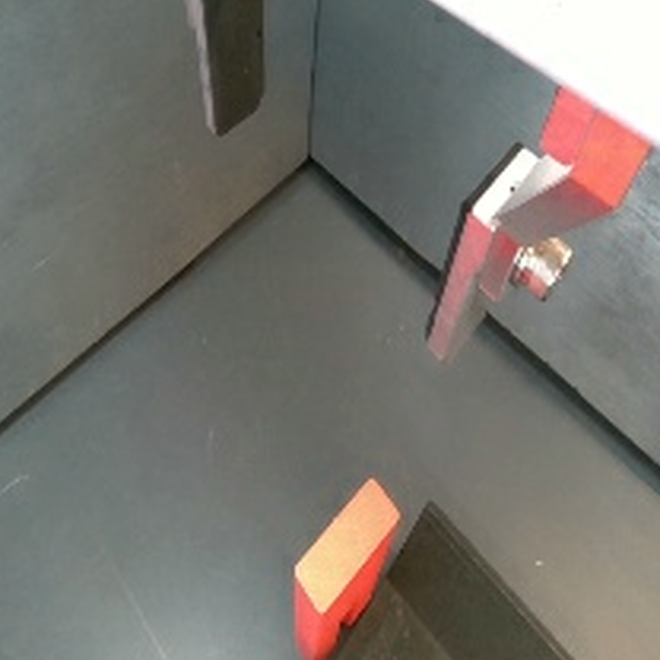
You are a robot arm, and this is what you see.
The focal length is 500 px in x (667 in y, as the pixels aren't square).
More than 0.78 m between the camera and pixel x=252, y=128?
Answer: No.
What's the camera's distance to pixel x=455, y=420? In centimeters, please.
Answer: 31.7 cm.
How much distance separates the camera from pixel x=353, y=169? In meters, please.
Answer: 0.391 m.
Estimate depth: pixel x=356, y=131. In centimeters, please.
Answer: 38.7 cm.
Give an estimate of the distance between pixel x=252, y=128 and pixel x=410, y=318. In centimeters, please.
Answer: 16.2 cm.
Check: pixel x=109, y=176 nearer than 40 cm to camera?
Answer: Yes.
